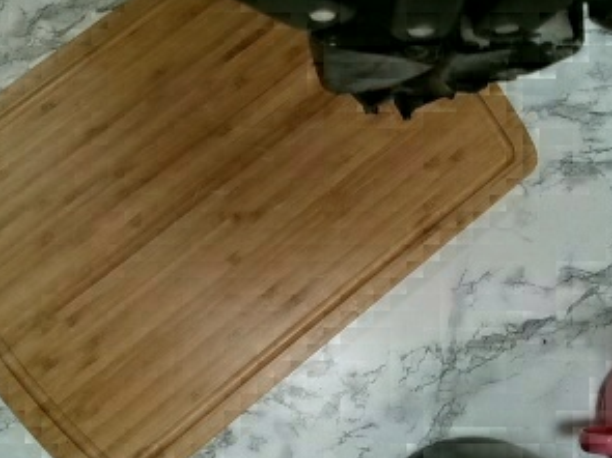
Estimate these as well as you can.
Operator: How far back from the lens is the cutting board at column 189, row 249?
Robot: 455 mm
